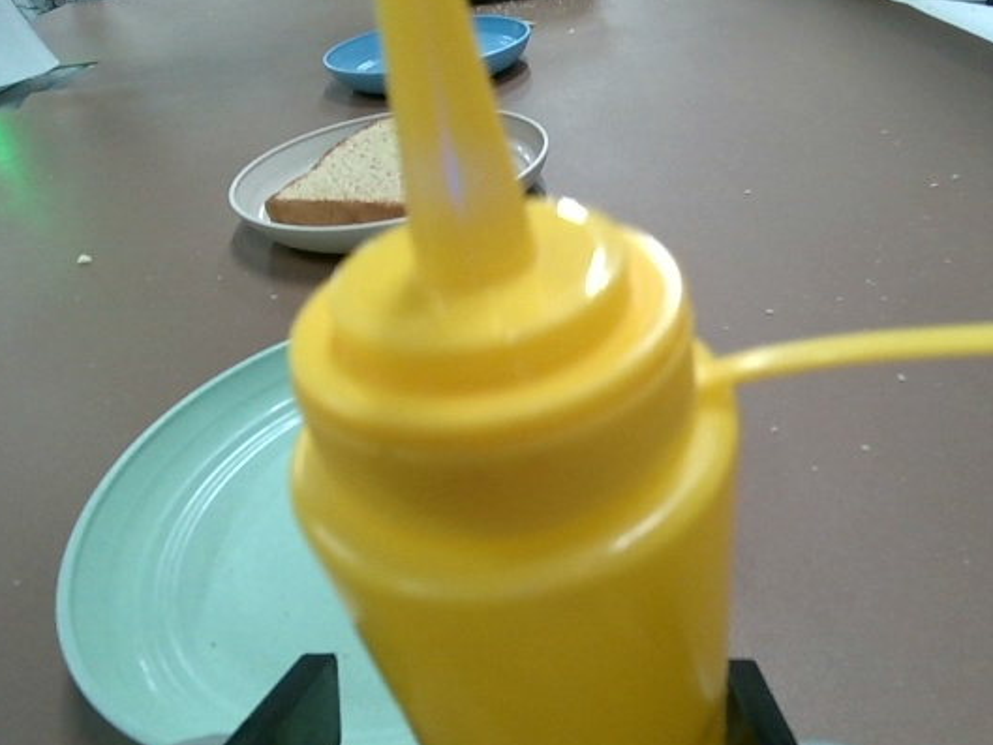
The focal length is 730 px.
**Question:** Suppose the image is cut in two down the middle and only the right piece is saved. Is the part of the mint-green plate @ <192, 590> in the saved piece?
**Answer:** No.

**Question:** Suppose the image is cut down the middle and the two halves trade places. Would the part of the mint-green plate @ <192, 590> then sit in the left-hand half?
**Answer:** No.

